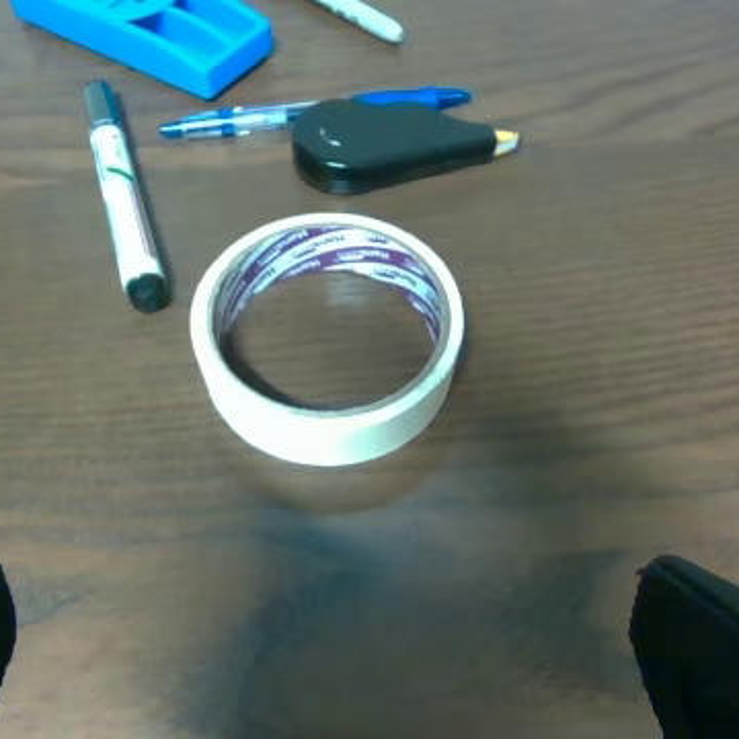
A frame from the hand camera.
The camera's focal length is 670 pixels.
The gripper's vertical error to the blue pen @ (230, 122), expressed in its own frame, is 0.05 m up.
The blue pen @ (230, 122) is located 0.26 m from the end effector's fingertips.
